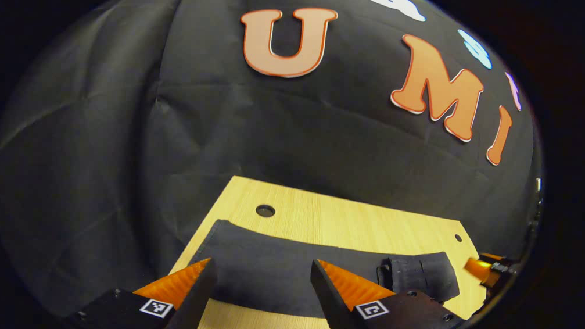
Determine whether the point at (188, 60) is positioned at a distance of less than 20 centimeters from the camera. No.
Determine whether the point at (336, 185) is positioned at a distance of less than 30 centimeters from the camera. No.
Determine whether the point at (293, 78) is positioned at a distance of less than 20 centimeters from the camera. No.
Determine whether the point at (143, 76) is positioned at a distance of less than 90 centimeters from the camera. Yes.
Determine whether the point at (325, 53) is positioned at a distance of less than 20 centimeters from the camera. No.
Determine whether the point at (115, 142) is positioned at a distance of less than 78 centimeters from the camera. Yes.
